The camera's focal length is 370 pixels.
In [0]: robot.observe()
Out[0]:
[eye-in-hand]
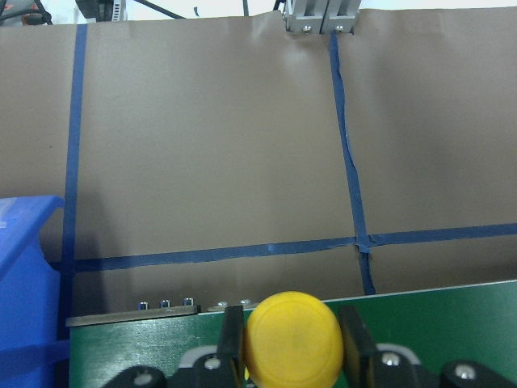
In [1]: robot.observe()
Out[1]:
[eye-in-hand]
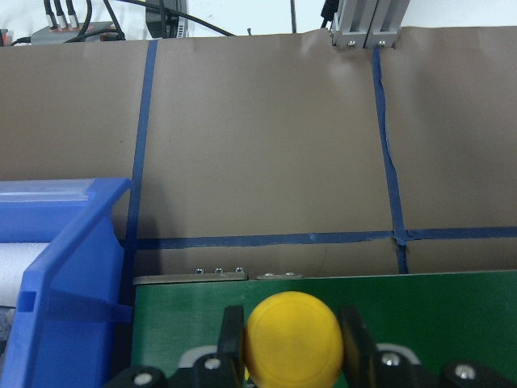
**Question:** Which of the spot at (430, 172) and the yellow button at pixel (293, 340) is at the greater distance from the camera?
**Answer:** spot at (430, 172)

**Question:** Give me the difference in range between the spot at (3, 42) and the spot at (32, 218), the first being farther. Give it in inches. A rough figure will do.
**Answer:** 7

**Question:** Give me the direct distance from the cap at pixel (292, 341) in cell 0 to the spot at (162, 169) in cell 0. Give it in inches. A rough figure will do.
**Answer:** 9

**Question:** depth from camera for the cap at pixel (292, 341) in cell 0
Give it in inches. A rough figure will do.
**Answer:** 5

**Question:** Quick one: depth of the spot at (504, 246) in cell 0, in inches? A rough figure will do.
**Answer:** 13

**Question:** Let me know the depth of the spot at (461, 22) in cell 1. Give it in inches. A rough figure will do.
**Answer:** 17

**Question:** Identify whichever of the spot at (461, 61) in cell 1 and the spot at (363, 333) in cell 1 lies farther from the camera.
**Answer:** spot at (461, 61) in cell 1

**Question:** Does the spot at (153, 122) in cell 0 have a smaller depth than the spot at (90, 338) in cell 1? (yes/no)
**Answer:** no

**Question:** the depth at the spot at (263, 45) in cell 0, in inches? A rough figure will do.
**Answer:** 15

